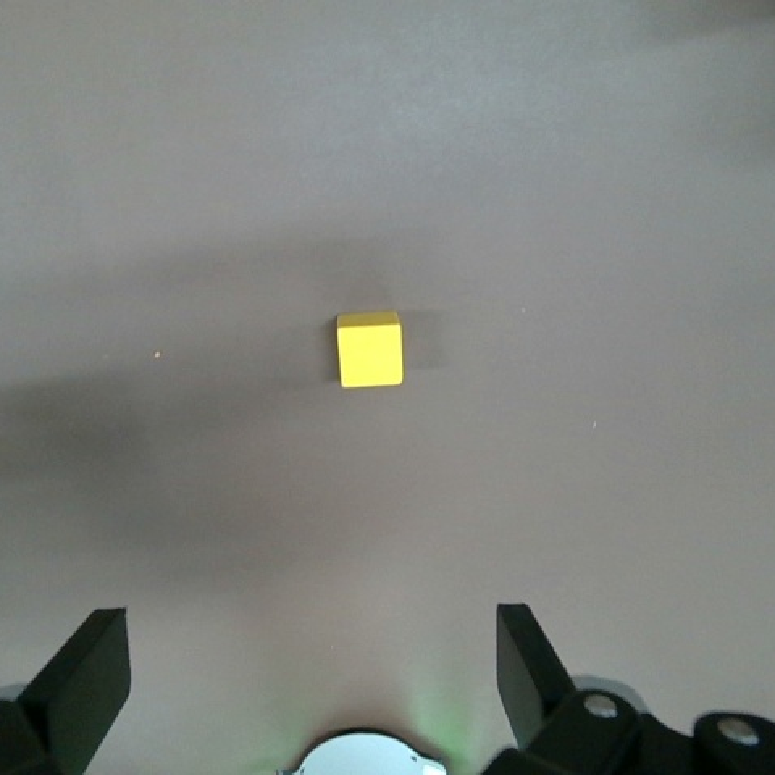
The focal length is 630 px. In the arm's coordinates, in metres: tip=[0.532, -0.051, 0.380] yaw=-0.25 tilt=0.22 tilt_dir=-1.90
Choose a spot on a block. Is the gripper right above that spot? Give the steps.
Block: at (367, 347)
Going straight down, the gripper lands at: (343, 319)
Gap right in the picture ≈ 0.018 m
Gap up in the picture ≈ -0.019 m
Picture right, in the arm's axes = (cos(yaw), sin(yaw)) = (cos(-0.25), sin(-0.25)) = (0.969, -0.247)
Picture up, in the arm's axes = (-sin(yaw), cos(yaw)) = (0.247, 0.969)
Move = gap right × picture right + gap up × picture up = 0.018 × (0.969, -0.247) + (-0.019) × (0.247, 0.969) = (0.013, -0.023) m
New position = tip + move = (0.532, -0.051) + (0.013, -0.023) = (0.545, -0.074) m
Length of the move = √(0.013² + (-0.023)²) = 0.026 m
Lined up (within 0.02 m)? 0.026 ≥ 0.02, so no
